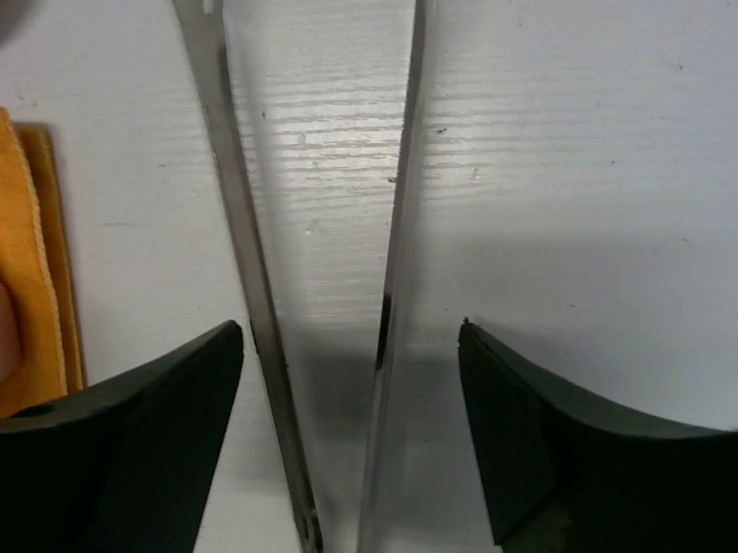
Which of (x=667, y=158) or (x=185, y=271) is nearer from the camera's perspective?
(x=667, y=158)

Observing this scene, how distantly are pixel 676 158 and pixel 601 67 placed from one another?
36 millimetres

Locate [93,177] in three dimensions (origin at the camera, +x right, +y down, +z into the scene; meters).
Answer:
(-0.105, -0.040, 0.170)

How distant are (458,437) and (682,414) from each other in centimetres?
7.6

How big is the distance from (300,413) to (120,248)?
9.3cm

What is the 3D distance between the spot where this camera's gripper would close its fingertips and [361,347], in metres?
0.01

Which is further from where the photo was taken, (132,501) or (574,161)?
(574,161)

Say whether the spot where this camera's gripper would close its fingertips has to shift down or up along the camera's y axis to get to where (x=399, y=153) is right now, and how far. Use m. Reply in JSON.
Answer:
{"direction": "up", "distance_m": 0.060}

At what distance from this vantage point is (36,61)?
0.17m

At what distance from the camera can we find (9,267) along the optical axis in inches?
6.62

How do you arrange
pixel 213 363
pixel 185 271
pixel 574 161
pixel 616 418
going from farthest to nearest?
pixel 185 271 > pixel 574 161 > pixel 213 363 > pixel 616 418

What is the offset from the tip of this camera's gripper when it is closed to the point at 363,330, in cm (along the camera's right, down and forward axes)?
(0.4, 0.0, 1.3)

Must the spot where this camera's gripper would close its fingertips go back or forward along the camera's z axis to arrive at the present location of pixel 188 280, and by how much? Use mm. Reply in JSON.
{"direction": "forward", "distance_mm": 21}

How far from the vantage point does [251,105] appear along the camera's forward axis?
0.16m

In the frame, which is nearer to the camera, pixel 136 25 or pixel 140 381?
pixel 140 381

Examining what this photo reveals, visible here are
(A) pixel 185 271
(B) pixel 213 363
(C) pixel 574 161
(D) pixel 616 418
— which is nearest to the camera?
(D) pixel 616 418

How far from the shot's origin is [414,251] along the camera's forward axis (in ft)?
0.51

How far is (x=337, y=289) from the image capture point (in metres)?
0.16

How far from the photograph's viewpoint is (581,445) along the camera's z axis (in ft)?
0.22

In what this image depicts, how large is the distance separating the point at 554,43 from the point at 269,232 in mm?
111

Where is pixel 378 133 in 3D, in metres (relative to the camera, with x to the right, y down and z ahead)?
(0.003, -0.050, 0.151)

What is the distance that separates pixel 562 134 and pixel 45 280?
188mm

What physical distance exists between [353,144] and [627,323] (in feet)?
0.36

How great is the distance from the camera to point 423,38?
14.4 cm

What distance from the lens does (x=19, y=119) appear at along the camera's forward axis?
16.9cm

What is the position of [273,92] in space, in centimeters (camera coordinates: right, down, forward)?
(-3.3, -6.6, 15.6)

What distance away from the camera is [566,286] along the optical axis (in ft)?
0.49
